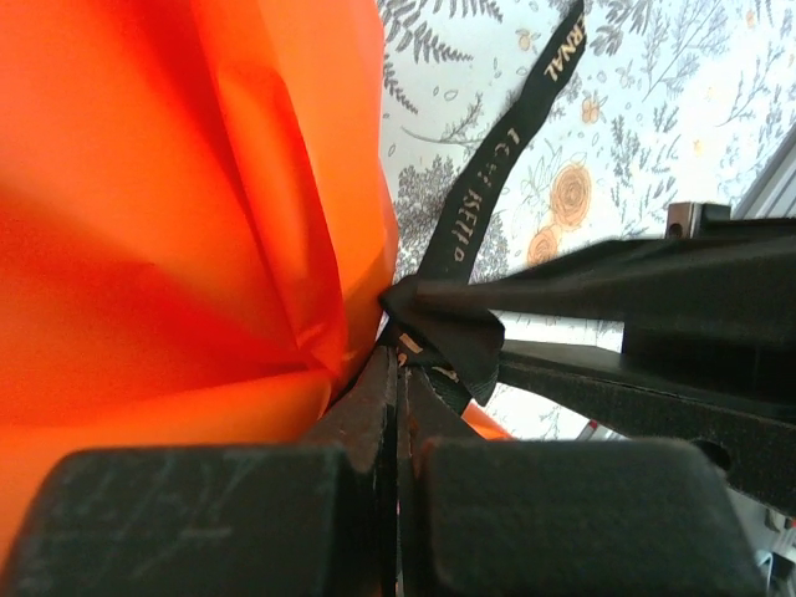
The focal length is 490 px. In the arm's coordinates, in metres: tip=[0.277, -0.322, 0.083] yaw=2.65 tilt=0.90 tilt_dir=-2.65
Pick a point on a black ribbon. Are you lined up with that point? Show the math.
Black ribbon: at (457, 351)
Going straight down, the gripper lands at: (371, 350)
Offset right in the picture ≈ 0.007 m
Offset up in the picture ≈ 0.007 m
Picture right, in the arm's axes = (cos(yaw), sin(yaw)) = (cos(2.65), sin(2.65)) = (-0.882, 0.472)
Picture up, in the arm's axes = (-sin(yaw), cos(yaw)) = (-0.472, -0.882)
Move = offset right · picture right + offset up · picture up = 0.007 · (-0.882, 0.472) + 0.007 · (-0.472, -0.882) = (-0.009, -0.003) m
Goal = tip + move = (0.277, -0.322) + (-0.009, -0.003) = (0.268, -0.325) m
Distance to move = √((-0.009)² + (-0.003)²) = 0.009 m
Lined up (within 0.02 m)? 0.009 < 0.02, so yes
